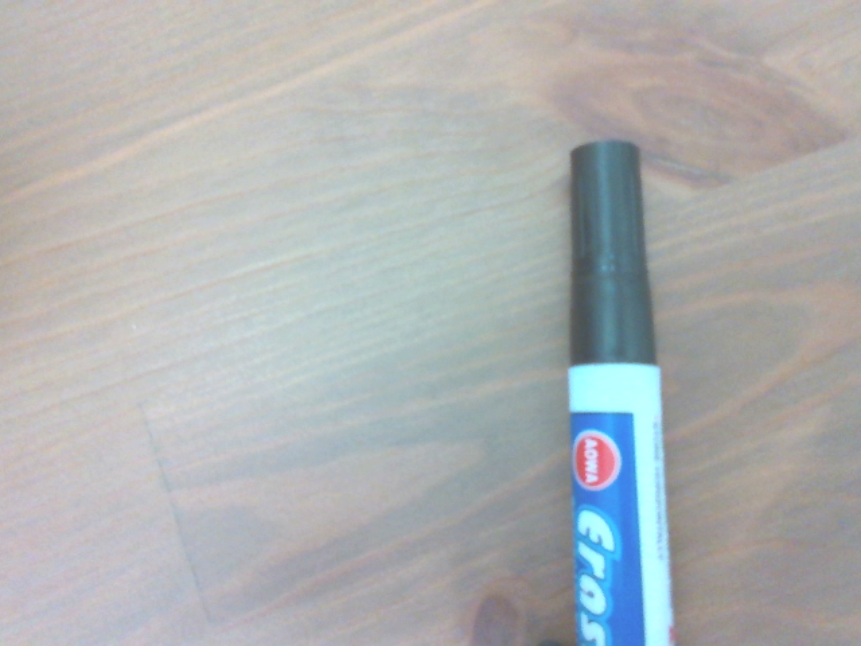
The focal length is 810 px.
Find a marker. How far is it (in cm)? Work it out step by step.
Pixel: (623, 591)
Edges: (569, 397), (660, 392)
Size in pixels = √((660 - 569)² + (397 - 392)²) = 91 px
True size ≈ 1.8 cm
Distance from the camera = focal length × true size / size in pixels = 810 × 1.8 / 91 = 16.0 cm
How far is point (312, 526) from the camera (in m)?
0.173
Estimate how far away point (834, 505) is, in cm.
16.8
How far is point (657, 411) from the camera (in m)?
0.161
